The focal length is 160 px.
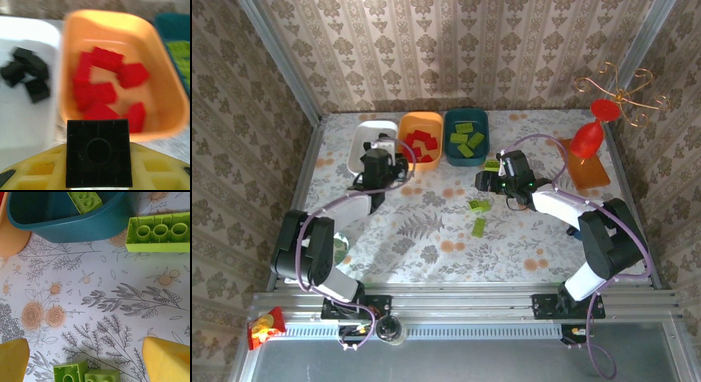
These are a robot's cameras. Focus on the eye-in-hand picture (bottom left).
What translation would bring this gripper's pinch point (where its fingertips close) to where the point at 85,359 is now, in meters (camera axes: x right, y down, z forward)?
(-0.006, 0.048, 0.083)

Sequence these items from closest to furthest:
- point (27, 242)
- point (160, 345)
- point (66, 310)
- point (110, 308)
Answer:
point (160, 345), point (110, 308), point (66, 310), point (27, 242)

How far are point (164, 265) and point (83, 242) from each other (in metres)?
0.102

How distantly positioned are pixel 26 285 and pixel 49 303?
56 millimetres

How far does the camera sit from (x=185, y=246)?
0.480ft

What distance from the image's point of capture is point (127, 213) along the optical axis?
16.3cm

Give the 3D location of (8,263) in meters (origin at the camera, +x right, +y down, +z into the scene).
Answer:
(-0.155, -0.041, 0.265)

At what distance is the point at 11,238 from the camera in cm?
22.2

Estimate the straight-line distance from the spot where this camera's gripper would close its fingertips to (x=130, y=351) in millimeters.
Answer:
86

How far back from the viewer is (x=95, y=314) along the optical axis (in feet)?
0.603

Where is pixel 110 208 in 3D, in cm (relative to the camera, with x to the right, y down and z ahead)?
(1.3, -6.7, 13.2)

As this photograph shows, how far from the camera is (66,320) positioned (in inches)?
7.72

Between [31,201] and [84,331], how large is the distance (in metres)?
0.200

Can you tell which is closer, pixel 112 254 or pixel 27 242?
pixel 112 254

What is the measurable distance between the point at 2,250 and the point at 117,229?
0.586 feet

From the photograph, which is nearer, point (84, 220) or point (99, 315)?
point (84, 220)

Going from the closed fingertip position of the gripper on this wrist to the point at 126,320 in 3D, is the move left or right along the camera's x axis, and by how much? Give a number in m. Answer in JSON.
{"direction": "right", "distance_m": 0.039}

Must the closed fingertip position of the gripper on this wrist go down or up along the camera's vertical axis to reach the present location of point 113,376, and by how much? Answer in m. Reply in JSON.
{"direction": "down", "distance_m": 0.047}

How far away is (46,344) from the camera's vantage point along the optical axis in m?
0.200

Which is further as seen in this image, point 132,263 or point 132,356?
point 132,263

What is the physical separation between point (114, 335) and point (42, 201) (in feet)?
0.741

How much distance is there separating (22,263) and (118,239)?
0.162m

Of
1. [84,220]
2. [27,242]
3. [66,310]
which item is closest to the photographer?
[84,220]

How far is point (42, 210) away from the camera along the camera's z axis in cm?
23.7

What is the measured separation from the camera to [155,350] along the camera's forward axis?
80mm

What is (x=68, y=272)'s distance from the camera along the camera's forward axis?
0.692 ft

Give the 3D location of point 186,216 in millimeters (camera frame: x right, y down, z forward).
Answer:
(85, -66, 149)
